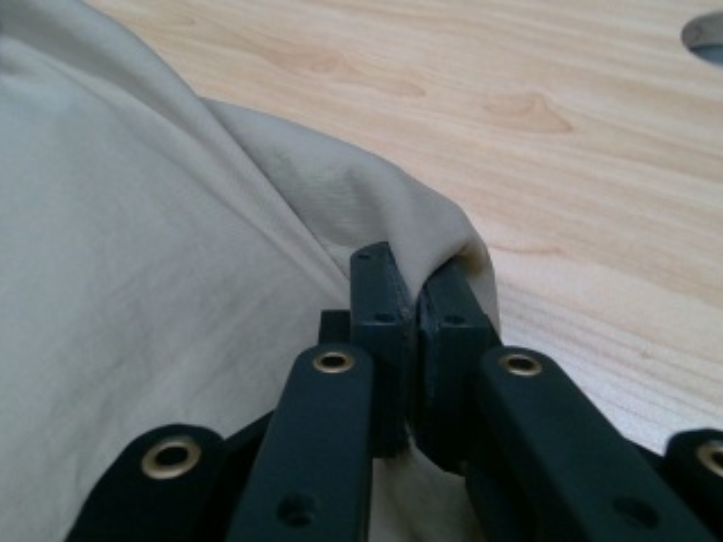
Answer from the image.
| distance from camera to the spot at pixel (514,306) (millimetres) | 160 |
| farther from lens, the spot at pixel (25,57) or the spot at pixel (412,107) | spot at pixel (412,107) |
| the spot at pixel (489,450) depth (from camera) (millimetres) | 69 |
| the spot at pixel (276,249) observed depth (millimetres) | 132 |
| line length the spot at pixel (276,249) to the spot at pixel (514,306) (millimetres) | 79 |
